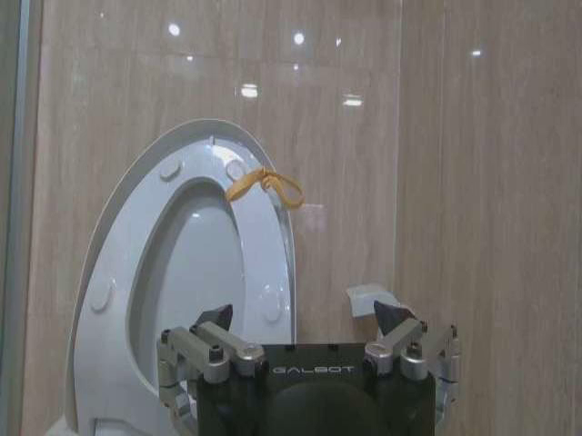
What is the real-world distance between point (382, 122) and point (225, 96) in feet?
1.26

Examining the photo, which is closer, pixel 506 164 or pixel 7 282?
pixel 506 164

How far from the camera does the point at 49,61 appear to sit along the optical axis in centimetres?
75.0

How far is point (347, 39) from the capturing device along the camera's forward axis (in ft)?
2.38

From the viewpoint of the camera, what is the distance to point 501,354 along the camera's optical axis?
32.8cm

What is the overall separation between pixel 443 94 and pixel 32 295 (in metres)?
0.94

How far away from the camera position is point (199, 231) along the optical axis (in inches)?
23.09

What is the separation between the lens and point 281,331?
478 millimetres

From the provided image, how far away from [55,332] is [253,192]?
21.30 inches

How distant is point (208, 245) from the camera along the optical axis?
1.909 ft

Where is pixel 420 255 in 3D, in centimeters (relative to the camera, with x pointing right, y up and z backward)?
(24.5, -4.7, -56.1)

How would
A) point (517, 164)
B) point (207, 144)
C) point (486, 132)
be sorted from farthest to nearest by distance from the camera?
point (207, 144), point (486, 132), point (517, 164)

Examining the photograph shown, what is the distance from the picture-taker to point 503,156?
1.127ft

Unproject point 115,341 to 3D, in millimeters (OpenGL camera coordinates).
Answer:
(-296, -149, -488)

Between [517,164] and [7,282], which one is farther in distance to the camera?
[7,282]

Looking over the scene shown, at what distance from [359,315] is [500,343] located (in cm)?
30.4

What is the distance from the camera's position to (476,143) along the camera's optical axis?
40.0 cm

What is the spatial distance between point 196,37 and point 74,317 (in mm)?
551

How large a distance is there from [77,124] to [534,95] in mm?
901

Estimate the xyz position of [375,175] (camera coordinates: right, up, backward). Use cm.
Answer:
(19.2, 8.3, -68.5)

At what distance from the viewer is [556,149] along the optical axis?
0.27m

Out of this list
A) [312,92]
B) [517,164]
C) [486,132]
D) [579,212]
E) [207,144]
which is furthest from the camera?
[312,92]

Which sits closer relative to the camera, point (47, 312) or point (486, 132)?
point (486, 132)
